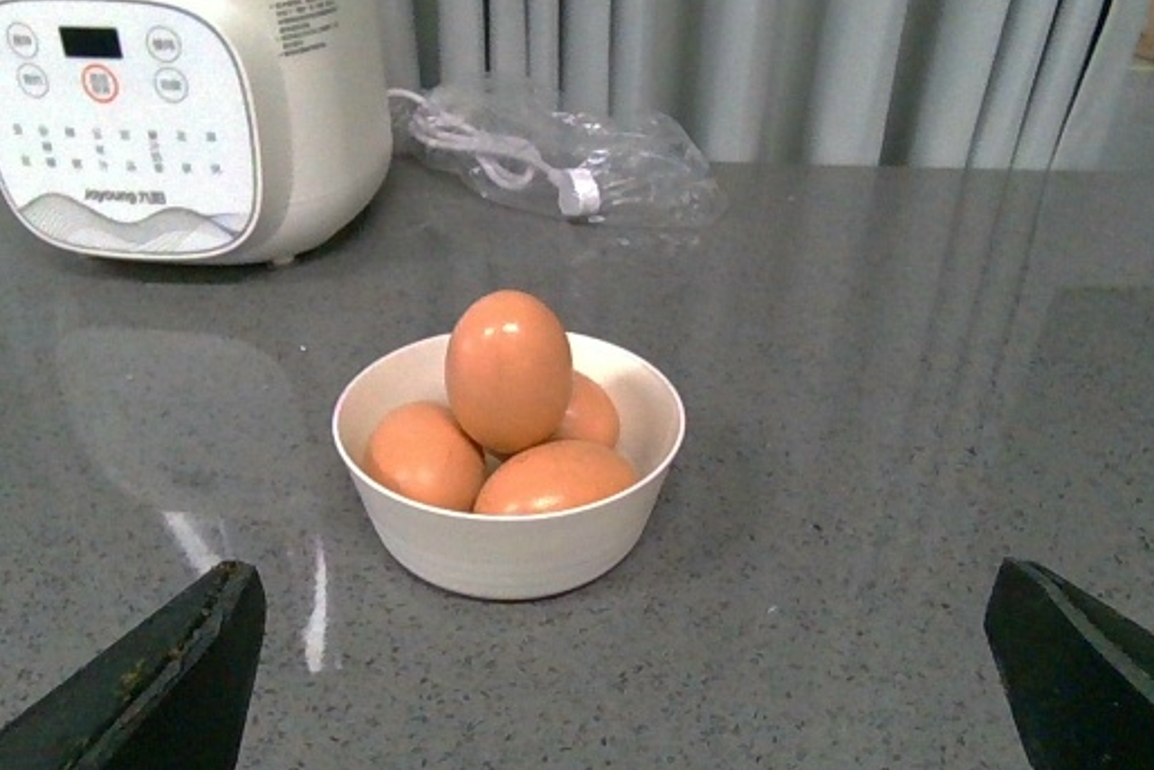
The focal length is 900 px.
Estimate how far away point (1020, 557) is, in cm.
31.1
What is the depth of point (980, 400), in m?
0.402
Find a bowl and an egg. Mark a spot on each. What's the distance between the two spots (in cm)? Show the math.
Bowl: pixel (477, 555), depth ≈ 27.0 cm
Egg: pixel (506, 358), depth ≈ 28.6 cm
Gap across the image ≈ 6.1 cm
Depth gap = 28.6 − 27.0 = 1.6 cm
Distance = √(gap across the image² + depth gap²) = √(6.1² + 1.6²) = 6.3 cm
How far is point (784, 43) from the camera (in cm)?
68.9
